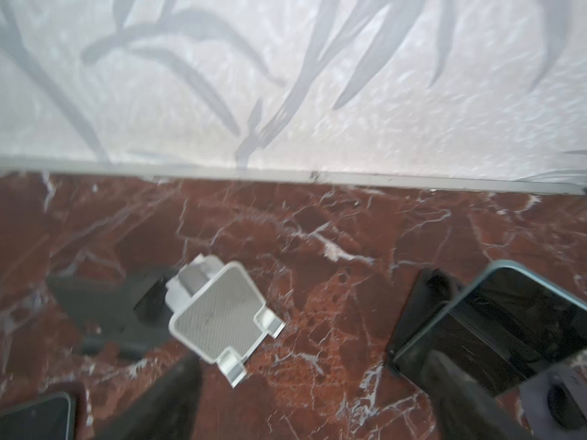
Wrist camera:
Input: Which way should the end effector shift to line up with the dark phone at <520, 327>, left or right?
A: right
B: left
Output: A: right
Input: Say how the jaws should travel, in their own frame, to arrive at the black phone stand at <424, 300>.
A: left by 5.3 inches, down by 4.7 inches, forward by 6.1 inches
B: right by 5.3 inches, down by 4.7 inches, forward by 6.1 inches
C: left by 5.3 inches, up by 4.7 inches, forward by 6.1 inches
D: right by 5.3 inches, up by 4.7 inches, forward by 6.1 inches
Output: B: right by 5.3 inches, down by 4.7 inches, forward by 6.1 inches
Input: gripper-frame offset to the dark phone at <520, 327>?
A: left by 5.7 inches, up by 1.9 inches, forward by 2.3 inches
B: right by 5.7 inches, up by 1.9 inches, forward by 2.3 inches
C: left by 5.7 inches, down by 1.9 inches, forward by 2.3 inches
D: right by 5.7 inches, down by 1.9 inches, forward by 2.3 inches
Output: D: right by 5.7 inches, down by 1.9 inches, forward by 2.3 inches
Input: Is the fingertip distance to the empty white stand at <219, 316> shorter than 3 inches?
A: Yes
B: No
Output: B: No
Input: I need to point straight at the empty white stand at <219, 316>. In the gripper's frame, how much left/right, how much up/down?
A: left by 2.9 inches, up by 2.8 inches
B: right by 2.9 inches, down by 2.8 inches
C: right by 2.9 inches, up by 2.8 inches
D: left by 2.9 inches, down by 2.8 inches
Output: D: left by 2.9 inches, down by 2.8 inches
